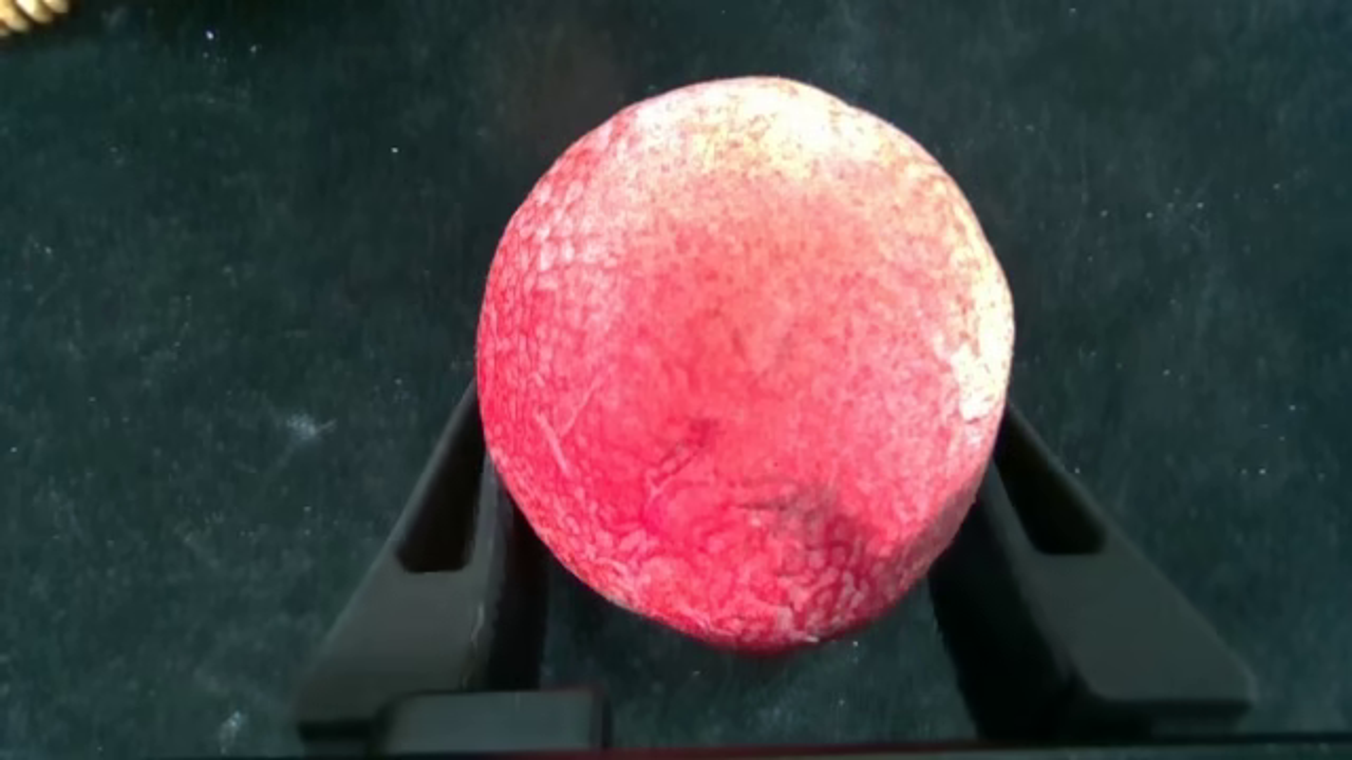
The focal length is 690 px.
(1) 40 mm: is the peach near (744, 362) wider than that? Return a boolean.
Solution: true
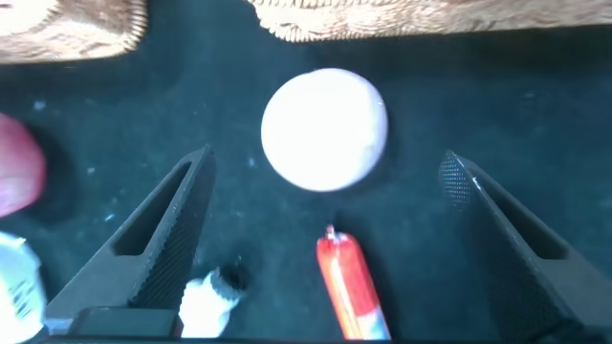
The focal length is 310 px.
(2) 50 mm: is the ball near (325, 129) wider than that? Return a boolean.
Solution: true
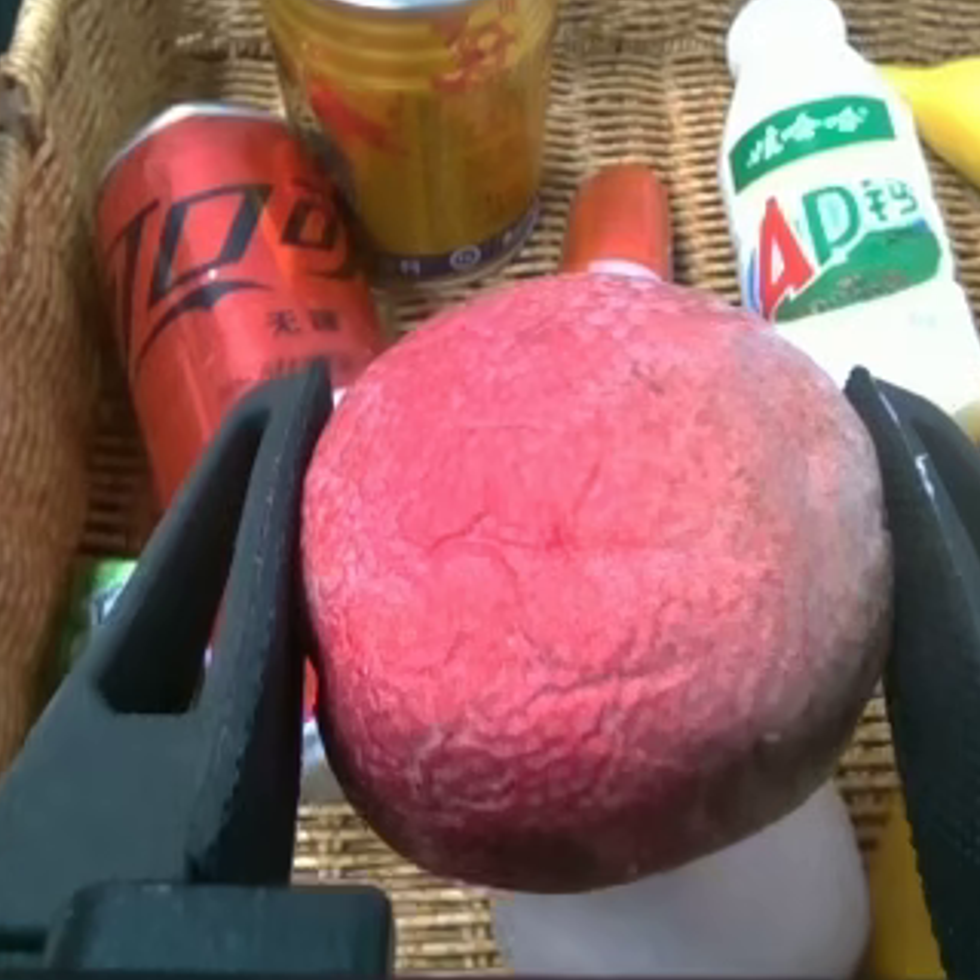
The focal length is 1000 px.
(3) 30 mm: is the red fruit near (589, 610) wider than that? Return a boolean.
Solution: true
